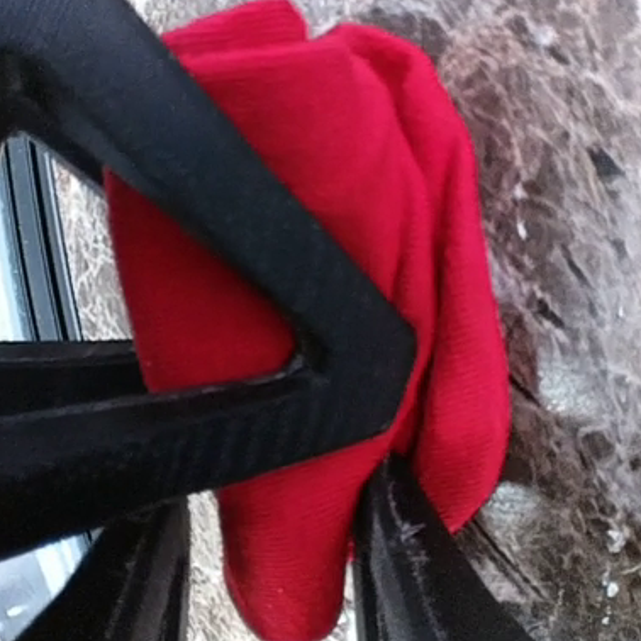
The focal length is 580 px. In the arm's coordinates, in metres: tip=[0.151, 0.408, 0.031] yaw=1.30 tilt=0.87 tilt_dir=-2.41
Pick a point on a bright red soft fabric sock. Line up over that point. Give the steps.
Bright red soft fabric sock: at (346, 111)
Where the gripper would land: (369, 438)
Offset right in the picture ~ 0.013 m (as if seen from straight overhead; perspective puts the point's pixel left of the landing spot)
Offset up in the picture ~ 0.050 m
Picture right, in the arm's axes = (cos(yaw), sin(yaw)) = (cos(1.30), sin(1.30)) = (0.267, 0.964)
Picture up, in the arm's axes = (-sin(yaw), cos(yaw)) = (-0.964, 0.267)
Move = offset right * picture right + offset up * picture up = 0.013 * (0.267, 0.964) + 0.050 * (-0.964, 0.267) = (-0.045, 0.026) m
New position = tip + move = (0.151, 0.408) + (-0.045, 0.026) = (0.106, 0.434) m
Distance to move = sqrt((-0.045)**2 + 0.026**2) = 0.052 m
Lined up already (within 0.02 m)? 0.052 >= 0.02, so no
